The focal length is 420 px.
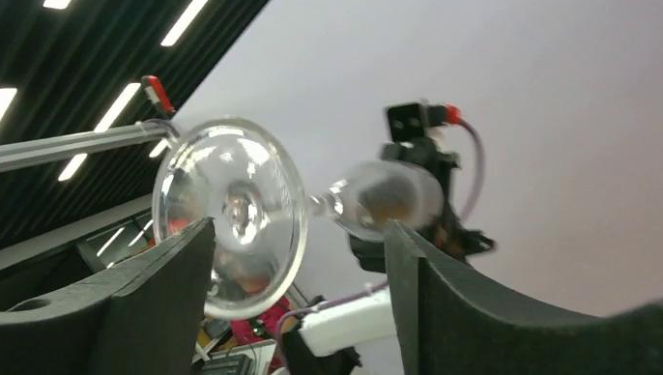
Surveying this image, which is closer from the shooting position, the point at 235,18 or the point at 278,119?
the point at 278,119

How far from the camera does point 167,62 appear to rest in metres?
2.889

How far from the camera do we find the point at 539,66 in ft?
2.265

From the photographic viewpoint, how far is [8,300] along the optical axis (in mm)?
3806

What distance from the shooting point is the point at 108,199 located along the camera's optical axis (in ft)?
13.884

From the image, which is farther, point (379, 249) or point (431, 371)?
point (379, 249)

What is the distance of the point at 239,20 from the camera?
3.091 m

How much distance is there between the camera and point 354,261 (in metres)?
0.900

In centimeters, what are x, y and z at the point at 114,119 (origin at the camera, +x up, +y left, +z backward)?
(50.3, 160.3, -298.1)

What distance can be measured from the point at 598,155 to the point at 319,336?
1.771 ft

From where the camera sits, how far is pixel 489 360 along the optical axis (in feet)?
0.207

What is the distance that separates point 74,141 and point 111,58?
2.032 metres

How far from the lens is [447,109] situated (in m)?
0.427

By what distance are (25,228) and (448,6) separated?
13.209ft

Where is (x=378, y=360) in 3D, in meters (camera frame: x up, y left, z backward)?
(-0.379, -0.102, -0.929)

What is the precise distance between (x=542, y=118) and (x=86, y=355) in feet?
2.523

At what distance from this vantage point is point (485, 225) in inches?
31.04

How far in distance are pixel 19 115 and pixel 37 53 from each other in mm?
477

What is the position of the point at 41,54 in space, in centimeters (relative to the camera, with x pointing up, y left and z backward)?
(67.2, 147.0, -200.8)

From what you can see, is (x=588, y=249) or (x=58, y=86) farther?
(x=58, y=86)

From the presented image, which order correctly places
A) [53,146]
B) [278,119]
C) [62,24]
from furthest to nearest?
[62,24] → [278,119] → [53,146]

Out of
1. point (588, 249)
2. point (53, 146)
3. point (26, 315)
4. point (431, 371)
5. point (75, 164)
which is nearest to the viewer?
point (26, 315)

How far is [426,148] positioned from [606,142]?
0.474 meters
